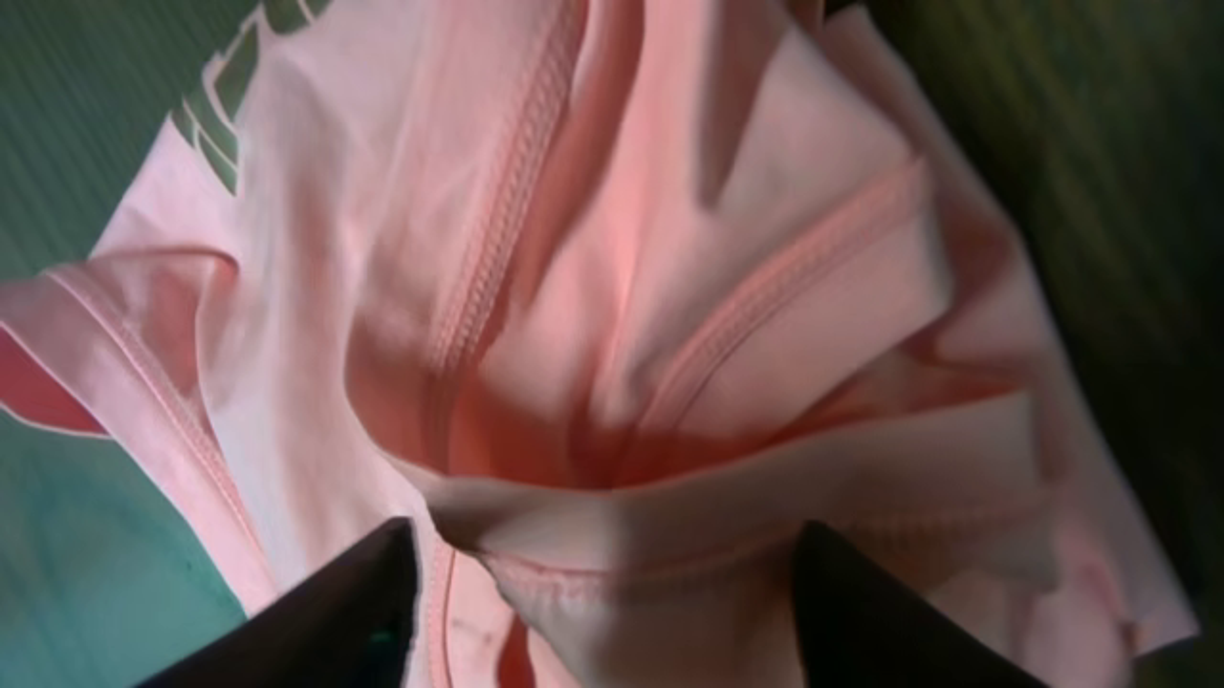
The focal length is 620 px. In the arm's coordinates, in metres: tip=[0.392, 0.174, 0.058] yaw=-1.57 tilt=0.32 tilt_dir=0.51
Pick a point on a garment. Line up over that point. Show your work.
Garment: pixel (555, 283)
Going straight down, the gripper lands at: (607, 561)
Offset right in the picture: about -0.017 m
Offset up in the picture: about 0.042 m
Picture right, in the arm's axes = (cos(yaw), sin(yaw)) = (cos(-1.57), sin(-1.57)) = (0.001, -1.000)
Picture up, in the arm's axes = (-sin(yaw), cos(yaw)) = (1.000, 0.001)
Move = offset right * picture right + offset up * picture up = -0.017 * (0.001, -1.000) + 0.042 * (1.000, 0.001) = (0.042, 0.017) m
Target = tip + move = (0.392, 0.174) + (0.042, 0.017) = (0.434, 0.191) m
Length of the move = sqrt(0.042^2 + 0.017^2) = 0.045 m
Already lined up (within 0.02 m)? 0.045 >= 0.02, so no
